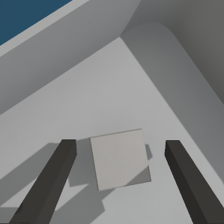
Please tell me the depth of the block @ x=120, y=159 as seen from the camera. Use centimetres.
roughly 12.5cm
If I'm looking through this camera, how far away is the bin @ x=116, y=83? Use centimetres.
roughly 16.8cm
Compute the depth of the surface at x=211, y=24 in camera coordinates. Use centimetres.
roughly 12.8cm
